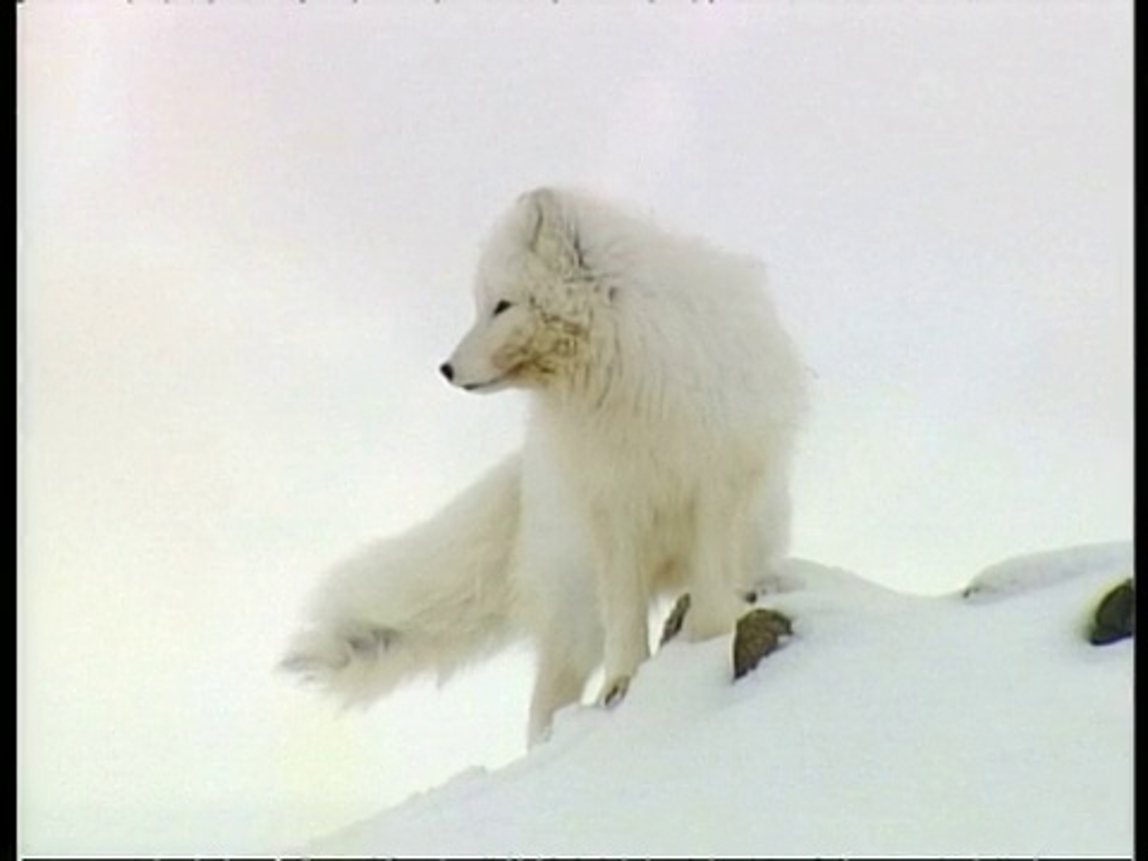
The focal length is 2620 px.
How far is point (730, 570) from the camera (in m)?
2.141
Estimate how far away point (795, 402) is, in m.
2.120
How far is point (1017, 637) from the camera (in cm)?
193.9
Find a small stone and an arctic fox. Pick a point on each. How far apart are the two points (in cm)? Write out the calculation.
Small stone: pixel (759, 637), depth ≈ 201.1 cm
Arctic fox: pixel (587, 467), depth ≈ 213.6 cm
Gap across the image ≈ 18.4 cm
Depth gap = 213.6 − 201.1 = 12.5 cm
Total distance = √(gap across the image² + depth gap²) = √(18.4² + 12.5²) = 22.2 cm
